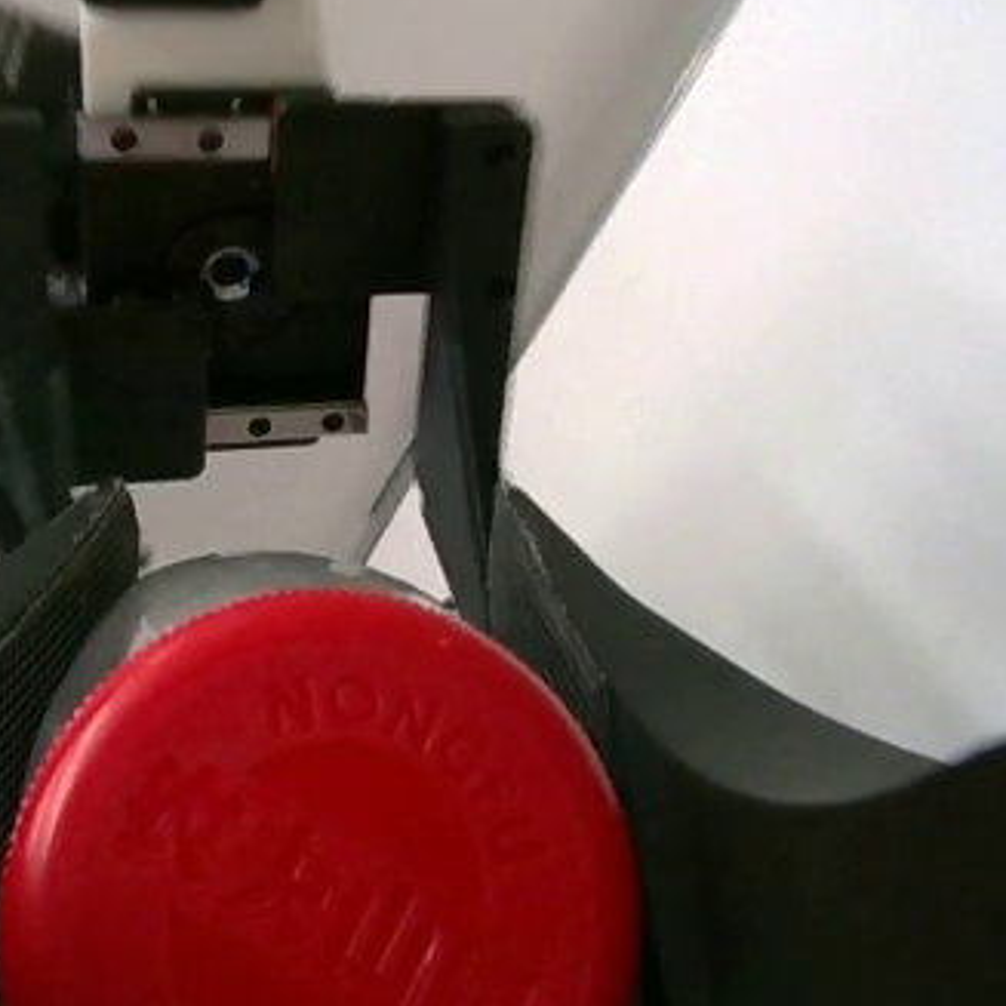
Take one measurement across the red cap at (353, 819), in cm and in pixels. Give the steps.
Actual span ≈ 3.8 cm
Edge pixels: (16, 819), (622, 819)
Span in pixels = 622 − 16 = 606 px
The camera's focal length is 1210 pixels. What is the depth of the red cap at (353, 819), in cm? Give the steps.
Distance = focal length × actual span ÷ span in pixels = 1210 × 3.8 ÷ 606 = 7.6 cm
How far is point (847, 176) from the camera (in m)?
0.707
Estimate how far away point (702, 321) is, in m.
0.789
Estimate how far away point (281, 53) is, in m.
0.284
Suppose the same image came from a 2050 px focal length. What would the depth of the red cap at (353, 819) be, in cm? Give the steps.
Distance = focal length × actual span ÷ span in pixels = 2050 × 3.8 ÷ 606 = 12.9 cm
